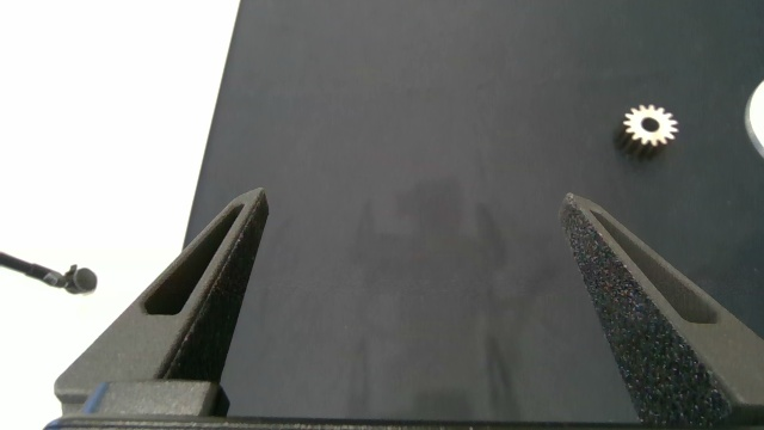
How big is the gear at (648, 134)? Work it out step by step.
Actual size ≈ 4.2 cm
Endpoints: (648, 106), (648, 152)
Apparent size = 152 − 106 = 46 px
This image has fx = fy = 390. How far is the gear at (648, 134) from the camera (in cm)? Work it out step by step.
Distance = focal length × actual size / apparent size = 390 × 4.2 / 46 = 35.6 cm
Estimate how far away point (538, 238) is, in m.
0.341
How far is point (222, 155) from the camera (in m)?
0.423
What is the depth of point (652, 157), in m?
0.355
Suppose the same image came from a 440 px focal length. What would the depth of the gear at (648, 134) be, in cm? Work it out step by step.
Distance = focal length × actual size / apparent size = 440 × 4.2 / 46 = 40.2 cm
